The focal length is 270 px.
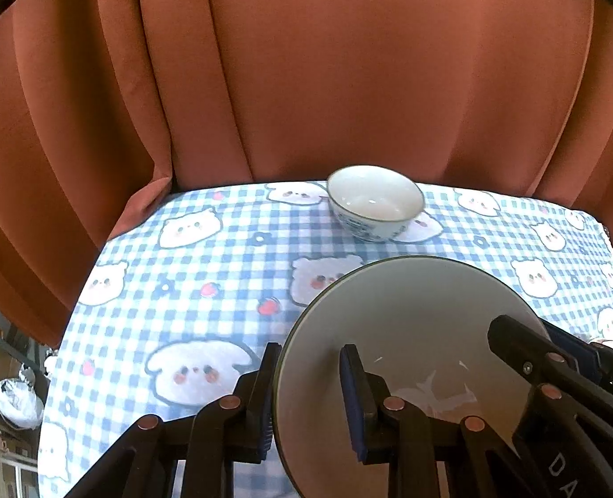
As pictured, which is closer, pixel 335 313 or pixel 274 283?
pixel 335 313

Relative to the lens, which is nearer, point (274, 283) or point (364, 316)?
point (364, 316)

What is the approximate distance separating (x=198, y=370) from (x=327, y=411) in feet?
0.640

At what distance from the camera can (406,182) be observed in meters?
0.352

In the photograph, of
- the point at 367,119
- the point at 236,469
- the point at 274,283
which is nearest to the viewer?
the point at 236,469

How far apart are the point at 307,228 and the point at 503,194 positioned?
43.1 cm

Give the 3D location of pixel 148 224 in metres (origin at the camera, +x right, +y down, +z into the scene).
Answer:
(-0.265, -0.047, 0.404)

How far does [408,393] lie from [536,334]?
72 millimetres

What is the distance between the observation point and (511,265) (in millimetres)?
338

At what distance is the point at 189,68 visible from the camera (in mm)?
279

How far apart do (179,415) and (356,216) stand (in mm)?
278

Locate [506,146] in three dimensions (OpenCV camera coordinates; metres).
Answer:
(0.365, -0.203, 0.379)

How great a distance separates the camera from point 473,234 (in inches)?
15.05

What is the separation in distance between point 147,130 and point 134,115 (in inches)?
1.35

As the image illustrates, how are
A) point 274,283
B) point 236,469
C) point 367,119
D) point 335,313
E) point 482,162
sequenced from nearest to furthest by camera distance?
point 335,313
point 236,469
point 274,283
point 367,119
point 482,162

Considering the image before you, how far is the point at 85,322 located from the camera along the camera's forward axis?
0.274 m

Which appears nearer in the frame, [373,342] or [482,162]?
[373,342]

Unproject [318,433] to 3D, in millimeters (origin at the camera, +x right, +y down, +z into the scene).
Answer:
(4, 70, 87)

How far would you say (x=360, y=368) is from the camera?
0.091 metres

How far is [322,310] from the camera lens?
103 millimetres

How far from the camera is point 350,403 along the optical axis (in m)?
0.079

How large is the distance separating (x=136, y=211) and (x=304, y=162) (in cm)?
29.1

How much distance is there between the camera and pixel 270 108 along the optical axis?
1.189 feet
